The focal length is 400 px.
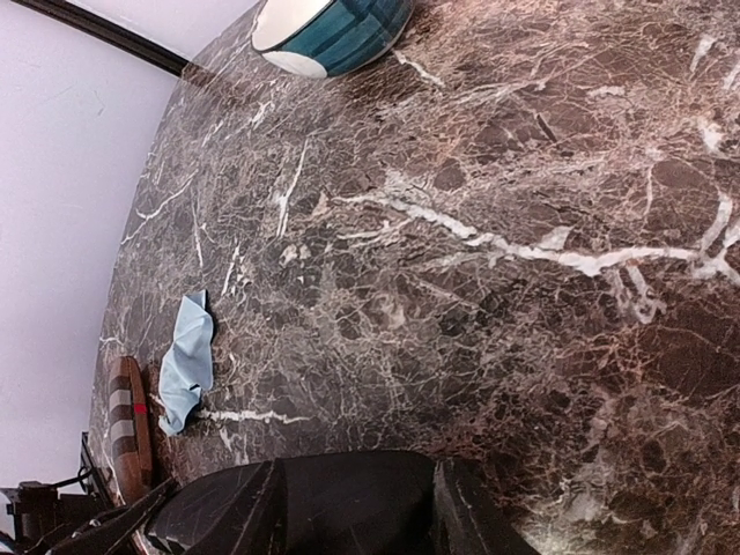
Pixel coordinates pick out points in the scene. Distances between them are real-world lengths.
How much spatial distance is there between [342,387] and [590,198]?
13.7 cm

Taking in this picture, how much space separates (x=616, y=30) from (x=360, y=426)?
8.51 inches

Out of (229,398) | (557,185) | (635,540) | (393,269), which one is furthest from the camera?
(229,398)

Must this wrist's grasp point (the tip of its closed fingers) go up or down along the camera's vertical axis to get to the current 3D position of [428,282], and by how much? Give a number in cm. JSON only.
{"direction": "up", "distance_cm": 5.0}

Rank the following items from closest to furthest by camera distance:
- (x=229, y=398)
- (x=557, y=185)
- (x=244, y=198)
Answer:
(x=557, y=185), (x=229, y=398), (x=244, y=198)

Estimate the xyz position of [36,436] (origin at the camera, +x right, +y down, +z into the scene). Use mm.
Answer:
(-551, 269, 484)

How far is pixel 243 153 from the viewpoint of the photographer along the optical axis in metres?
0.323

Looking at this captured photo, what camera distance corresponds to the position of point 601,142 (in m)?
0.127

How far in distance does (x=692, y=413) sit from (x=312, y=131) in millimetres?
258

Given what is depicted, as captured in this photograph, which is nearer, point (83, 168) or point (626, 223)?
point (626, 223)

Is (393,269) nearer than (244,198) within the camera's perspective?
Yes

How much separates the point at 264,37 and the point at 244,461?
0.869 ft

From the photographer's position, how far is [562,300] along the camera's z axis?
12.7 cm

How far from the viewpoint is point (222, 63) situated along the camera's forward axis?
457mm

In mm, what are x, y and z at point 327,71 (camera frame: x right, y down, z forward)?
(-19, -123, 212)

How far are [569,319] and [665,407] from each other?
1.81 inches

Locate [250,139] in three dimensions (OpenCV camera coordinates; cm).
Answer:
(-9.5, -12.1, 32.2)

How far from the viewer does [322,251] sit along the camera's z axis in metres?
0.219

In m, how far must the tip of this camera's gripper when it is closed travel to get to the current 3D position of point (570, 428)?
0.074

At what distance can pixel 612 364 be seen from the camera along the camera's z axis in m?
0.110

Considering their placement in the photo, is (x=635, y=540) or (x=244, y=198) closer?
(x=635, y=540)

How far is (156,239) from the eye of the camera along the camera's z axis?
431 mm

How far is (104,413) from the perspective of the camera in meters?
0.462

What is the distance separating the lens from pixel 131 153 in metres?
0.617

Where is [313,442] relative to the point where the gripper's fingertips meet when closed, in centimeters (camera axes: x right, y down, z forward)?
(-2.3, 3.1, 9.5)

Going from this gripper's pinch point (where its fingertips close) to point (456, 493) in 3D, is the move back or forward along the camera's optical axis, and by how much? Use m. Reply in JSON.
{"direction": "back", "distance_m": 0.017}

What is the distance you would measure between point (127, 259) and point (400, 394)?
1.672 ft
